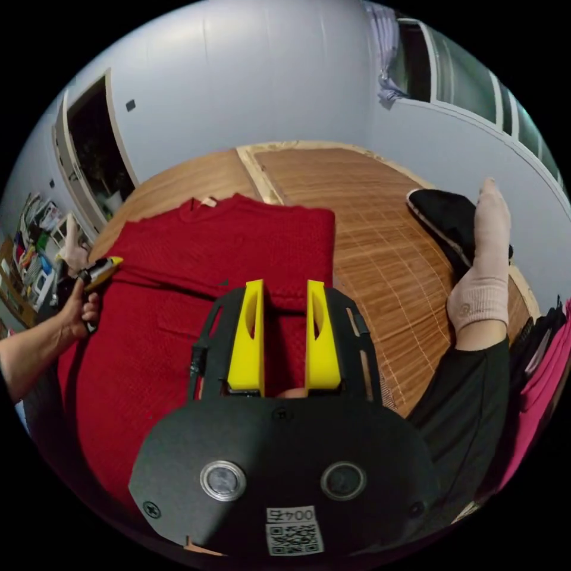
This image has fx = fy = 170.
- Which one is less deep in the scene, the spot at (386, 212) or the spot at (204, 248)?
= spot at (204, 248)
- Which is closer to where the photo was taken from, the spot at (343, 416) or the spot at (140, 316)?
= spot at (343, 416)
- How far off is the spot at (175, 217) from whoever took this picture, in millimetres? Digits only.
= 348
- Could you estimate how far the spot at (338, 229) is from the camera, in millimetres? Digits only.
= 301
- Check whether the distance from the camera to the spot at (365, 243) is below 600 mm. Write 1 for yes and 0 for no.
= 1
- What's the spatial distance between the spot at (204, 248) and the spot at (338, 229), in millimetres? Digits only.
= 250
- Any idea how far the spot at (175, 217) is from the spot at (365, 243), in millimetres? Digits only.
= 450
- How far is the spot at (386, 212) located from the spot at (343, 416), in millimetres? Digits only.
= 452
